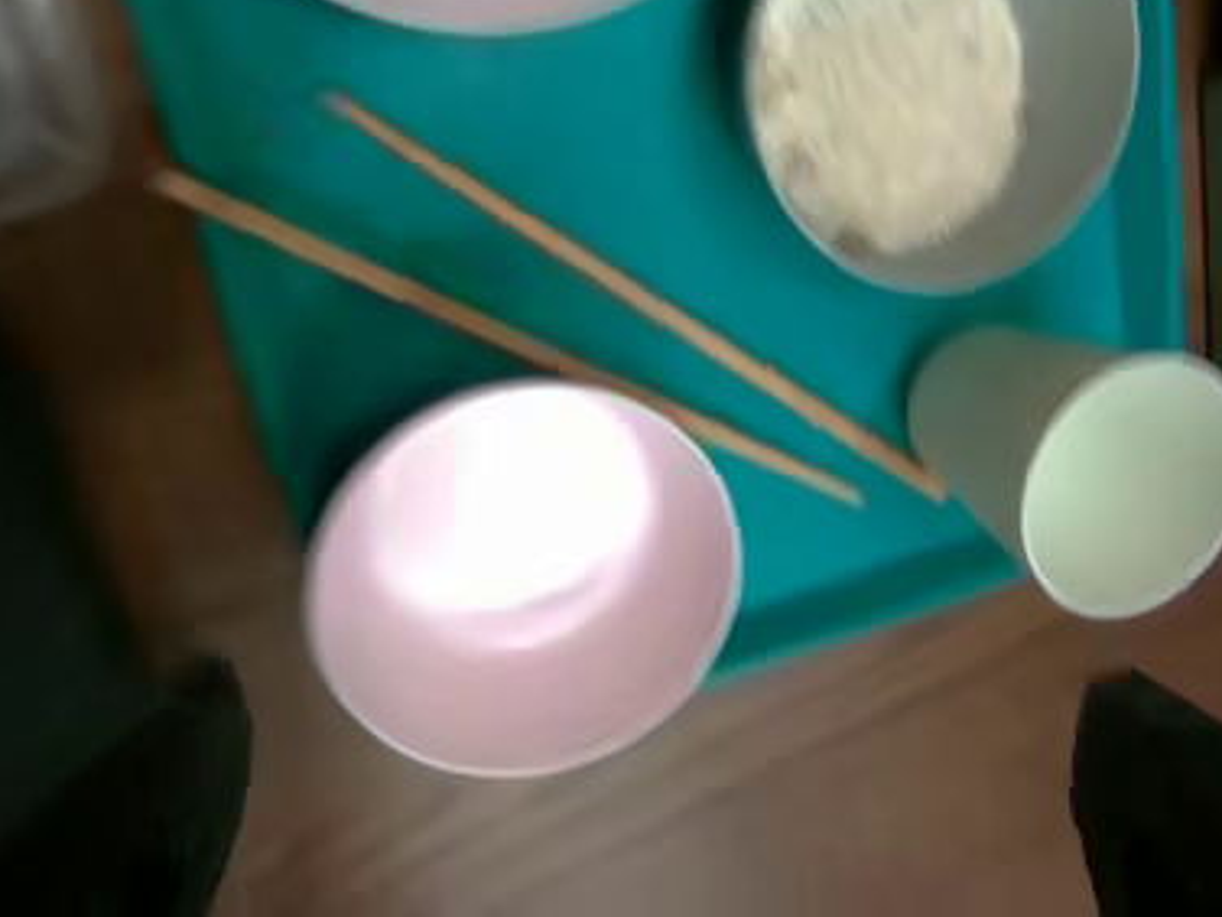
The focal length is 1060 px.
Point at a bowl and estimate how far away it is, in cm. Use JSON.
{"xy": [528, 547], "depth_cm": 33.5}
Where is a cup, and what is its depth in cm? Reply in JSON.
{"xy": [1087, 492], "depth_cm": 31.5}
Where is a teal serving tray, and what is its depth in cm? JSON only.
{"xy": [586, 115], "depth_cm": 31.1}
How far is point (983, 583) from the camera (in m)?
0.375
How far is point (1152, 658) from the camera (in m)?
0.433
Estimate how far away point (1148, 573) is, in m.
0.310
